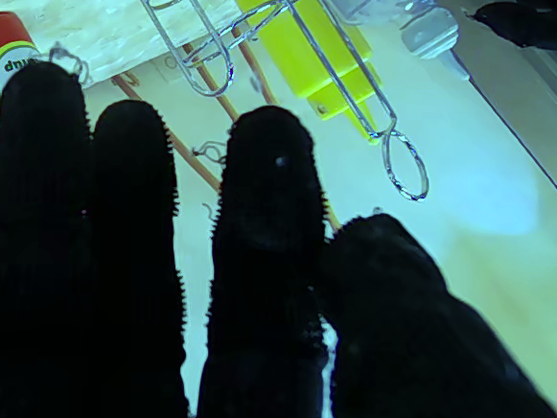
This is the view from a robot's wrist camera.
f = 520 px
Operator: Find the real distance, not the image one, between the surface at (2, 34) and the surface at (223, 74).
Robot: approx. 34.3 cm
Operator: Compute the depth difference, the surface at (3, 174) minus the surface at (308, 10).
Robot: approx. -22.1 cm
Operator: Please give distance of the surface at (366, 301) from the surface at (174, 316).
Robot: approx. 3.4 cm
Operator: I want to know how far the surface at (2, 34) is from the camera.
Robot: approx. 23.4 cm
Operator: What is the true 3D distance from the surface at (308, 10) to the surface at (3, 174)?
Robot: approx. 25.1 cm
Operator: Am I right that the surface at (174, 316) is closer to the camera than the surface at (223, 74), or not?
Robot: yes
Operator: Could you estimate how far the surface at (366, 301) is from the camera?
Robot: approx. 8.2 cm
